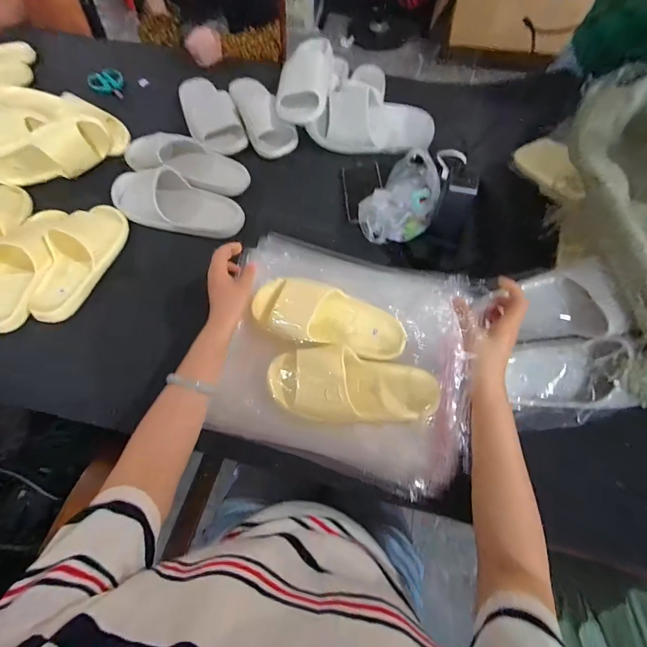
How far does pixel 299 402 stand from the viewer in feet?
1.555

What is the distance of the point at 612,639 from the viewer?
2.762 feet

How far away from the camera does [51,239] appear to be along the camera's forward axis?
23.74 inches

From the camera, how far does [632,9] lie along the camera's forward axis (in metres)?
0.670

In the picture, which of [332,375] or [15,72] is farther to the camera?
[15,72]

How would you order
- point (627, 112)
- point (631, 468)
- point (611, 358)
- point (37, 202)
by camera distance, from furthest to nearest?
point (631, 468)
point (37, 202)
point (627, 112)
point (611, 358)

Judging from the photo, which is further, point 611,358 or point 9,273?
point 9,273

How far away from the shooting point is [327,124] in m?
0.740

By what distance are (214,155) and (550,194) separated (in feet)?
2.215

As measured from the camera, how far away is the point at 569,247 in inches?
21.95

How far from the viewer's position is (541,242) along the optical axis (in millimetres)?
597

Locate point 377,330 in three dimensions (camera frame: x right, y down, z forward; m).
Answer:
(0.085, 0.011, 0.537)

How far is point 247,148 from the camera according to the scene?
0.763 metres

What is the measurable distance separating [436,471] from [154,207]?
0.656 metres

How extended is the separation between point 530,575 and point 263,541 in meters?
0.288

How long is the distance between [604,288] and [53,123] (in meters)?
1.015

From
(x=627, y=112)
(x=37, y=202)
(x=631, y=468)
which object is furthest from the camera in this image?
(x=631, y=468)

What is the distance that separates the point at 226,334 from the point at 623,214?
565 millimetres

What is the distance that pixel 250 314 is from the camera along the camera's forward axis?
54.4 centimetres

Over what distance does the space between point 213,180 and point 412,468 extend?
0.665 meters

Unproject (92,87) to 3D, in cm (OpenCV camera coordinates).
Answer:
(-60.6, -61.9, 88.7)

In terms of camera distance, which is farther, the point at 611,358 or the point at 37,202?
the point at 37,202

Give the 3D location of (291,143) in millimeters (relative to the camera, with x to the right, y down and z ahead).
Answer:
(-71, -405, 764)
